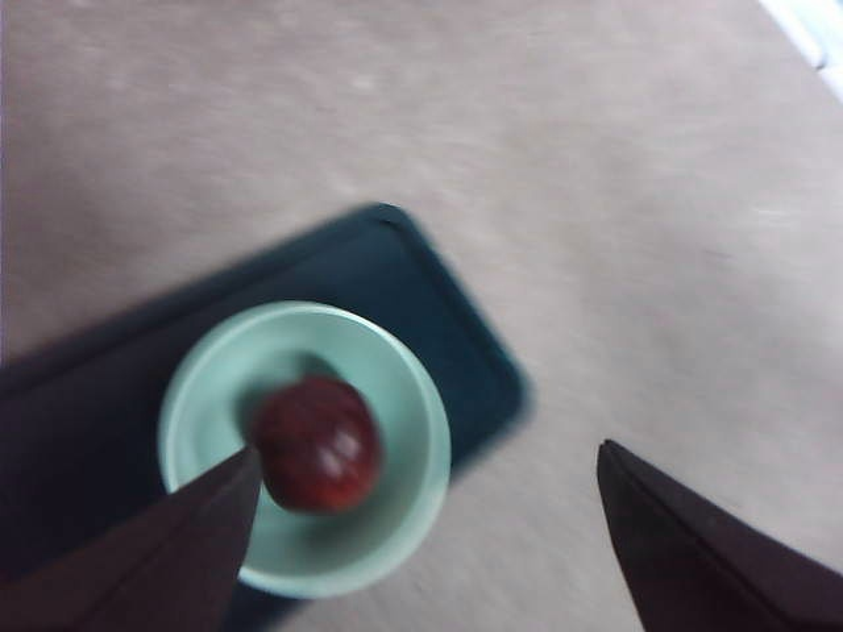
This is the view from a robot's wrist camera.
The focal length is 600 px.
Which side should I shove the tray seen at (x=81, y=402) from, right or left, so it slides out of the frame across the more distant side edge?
left
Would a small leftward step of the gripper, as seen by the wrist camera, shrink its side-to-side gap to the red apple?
yes
